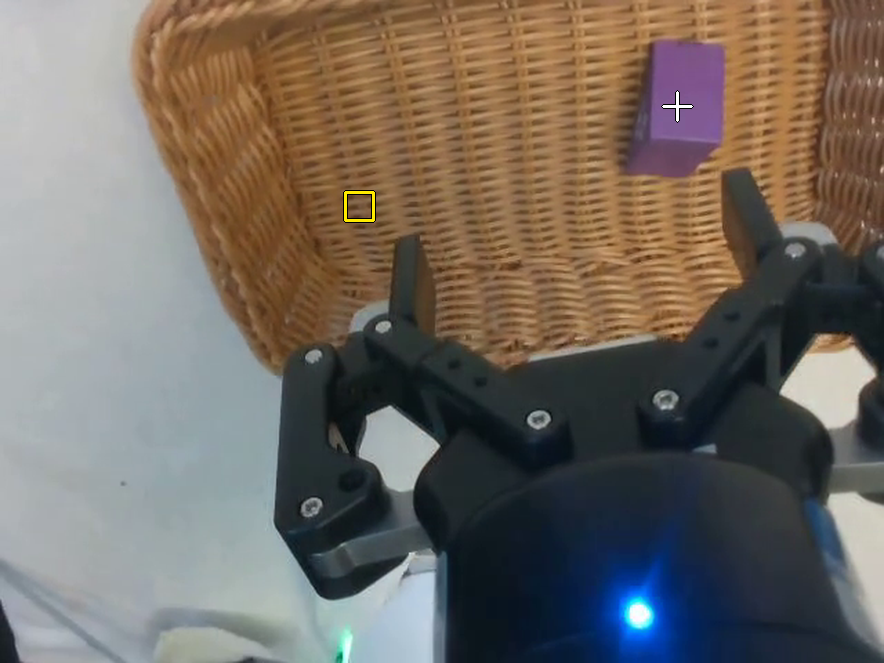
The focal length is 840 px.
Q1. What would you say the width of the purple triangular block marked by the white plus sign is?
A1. I'd say 3.3 cm.

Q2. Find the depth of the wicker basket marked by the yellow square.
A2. The wicker basket marked by the yellow square sits about 40.0 cm away.

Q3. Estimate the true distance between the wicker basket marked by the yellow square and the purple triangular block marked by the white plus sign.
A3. Straight line: 15.0 cm.

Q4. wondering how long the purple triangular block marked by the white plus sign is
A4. around 5.9 cm

